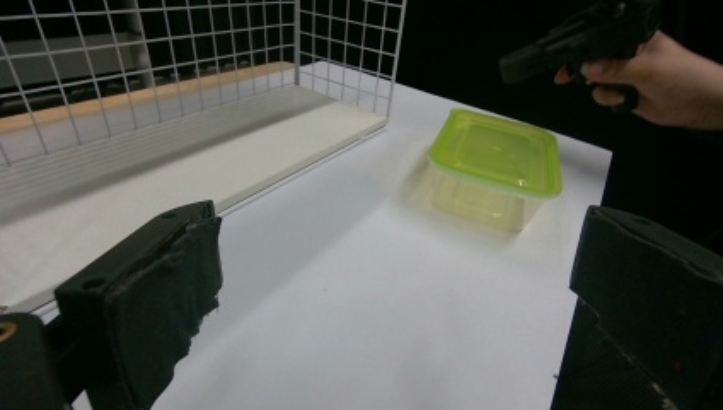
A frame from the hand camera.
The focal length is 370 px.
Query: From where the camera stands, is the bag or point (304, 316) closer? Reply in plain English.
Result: The camera can't see the bag from here.
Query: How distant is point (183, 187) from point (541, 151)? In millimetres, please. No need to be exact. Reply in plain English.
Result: My estimate is 322 mm.
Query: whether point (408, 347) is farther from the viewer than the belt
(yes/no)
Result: I can't see the belt here.
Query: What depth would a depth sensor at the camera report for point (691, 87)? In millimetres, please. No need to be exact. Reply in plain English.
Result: It's 351 mm away.
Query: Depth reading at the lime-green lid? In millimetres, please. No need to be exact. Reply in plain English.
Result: Somewhere near 337 mm.
